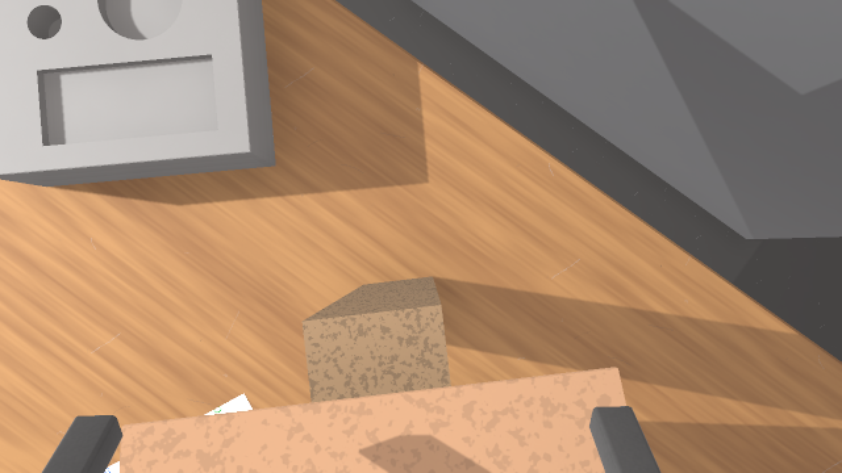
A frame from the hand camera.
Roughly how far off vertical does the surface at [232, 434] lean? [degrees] 71°
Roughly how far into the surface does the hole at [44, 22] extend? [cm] 1.9 cm
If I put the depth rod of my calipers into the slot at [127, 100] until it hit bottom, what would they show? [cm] 0.6 cm
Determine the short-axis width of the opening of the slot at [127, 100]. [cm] 4.4 cm
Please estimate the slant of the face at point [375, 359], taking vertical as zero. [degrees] 90°
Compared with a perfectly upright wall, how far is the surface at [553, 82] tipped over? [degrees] 0°
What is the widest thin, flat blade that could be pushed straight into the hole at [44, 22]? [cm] 2.0 cm
